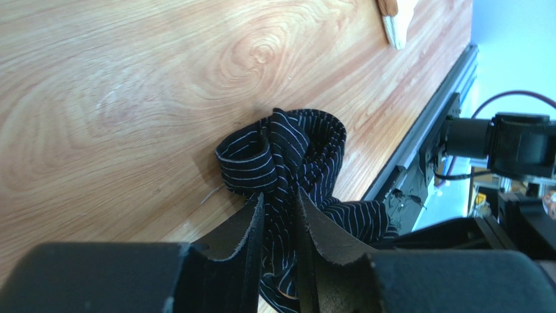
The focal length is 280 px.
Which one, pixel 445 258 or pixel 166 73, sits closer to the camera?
pixel 445 258

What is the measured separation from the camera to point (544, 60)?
1.838ft

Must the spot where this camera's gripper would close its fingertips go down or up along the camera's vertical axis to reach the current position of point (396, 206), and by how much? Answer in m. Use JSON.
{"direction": "down", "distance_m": 0.040}

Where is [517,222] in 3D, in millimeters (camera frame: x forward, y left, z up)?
(144, -122, -33)

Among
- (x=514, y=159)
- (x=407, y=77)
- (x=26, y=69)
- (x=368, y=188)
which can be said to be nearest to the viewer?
(x=26, y=69)

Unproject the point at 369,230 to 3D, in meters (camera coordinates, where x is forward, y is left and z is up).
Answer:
(0.184, -0.057, -0.046)

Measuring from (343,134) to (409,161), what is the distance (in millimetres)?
228

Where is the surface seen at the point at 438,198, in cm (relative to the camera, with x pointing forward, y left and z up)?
(52.0, -29.1, -7.4)

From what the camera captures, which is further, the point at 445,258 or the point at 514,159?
the point at 514,159

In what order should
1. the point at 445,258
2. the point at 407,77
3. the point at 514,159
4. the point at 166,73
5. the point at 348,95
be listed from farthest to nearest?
the point at 514,159, the point at 407,77, the point at 348,95, the point at 166,73, the point at 445,258

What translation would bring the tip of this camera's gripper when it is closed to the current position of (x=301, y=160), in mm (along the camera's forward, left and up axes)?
(12, -12, 18)

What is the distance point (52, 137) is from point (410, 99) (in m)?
0.347

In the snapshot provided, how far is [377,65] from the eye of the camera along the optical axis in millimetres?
260

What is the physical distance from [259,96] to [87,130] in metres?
0.084

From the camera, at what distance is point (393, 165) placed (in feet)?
1.139

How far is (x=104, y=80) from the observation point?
9.9cm

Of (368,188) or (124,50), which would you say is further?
(368,188)

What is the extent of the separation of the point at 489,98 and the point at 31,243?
31.36 inches

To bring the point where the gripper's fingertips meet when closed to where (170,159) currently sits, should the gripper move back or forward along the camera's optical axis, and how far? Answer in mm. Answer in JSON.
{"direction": "back", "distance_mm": 27}

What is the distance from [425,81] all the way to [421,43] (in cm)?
5.6

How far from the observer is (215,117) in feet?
0.449

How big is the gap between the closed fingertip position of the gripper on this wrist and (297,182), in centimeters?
1.3

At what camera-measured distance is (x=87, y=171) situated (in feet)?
0.327

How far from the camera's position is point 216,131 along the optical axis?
13.8cm

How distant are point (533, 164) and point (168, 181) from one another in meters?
0.438

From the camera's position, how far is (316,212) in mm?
110

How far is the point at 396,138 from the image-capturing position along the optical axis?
0.330 m
